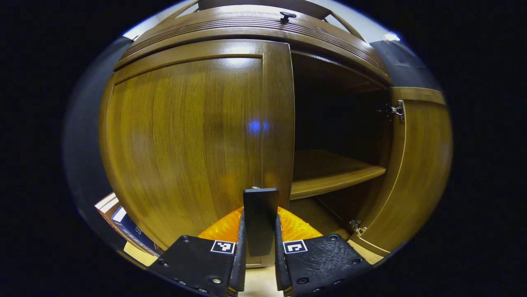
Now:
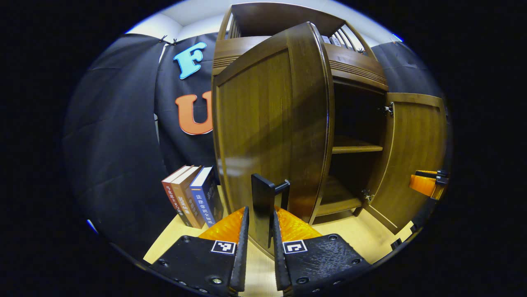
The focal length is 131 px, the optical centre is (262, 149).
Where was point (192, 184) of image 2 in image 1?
[114, 218]
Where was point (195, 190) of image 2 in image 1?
[118, 224]
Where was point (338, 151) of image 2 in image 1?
[318, 191]
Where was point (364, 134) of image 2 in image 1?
[355, 147]
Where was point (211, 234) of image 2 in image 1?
on the gripper
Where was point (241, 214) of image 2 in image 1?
on the gripper
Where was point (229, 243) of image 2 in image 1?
on the gripper
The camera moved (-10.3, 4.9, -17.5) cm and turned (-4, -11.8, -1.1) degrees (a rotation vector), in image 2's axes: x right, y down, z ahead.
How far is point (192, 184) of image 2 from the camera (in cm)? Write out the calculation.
In image 1: (114, 218)
Lens distortion: too large to triangulate
Depth by eye ≈ 34.9 cm
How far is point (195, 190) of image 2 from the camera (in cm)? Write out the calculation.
In image 1: (118, 224)
Lens distortion: too large to triangulate
Depth by eye ≈ 34.4 cm
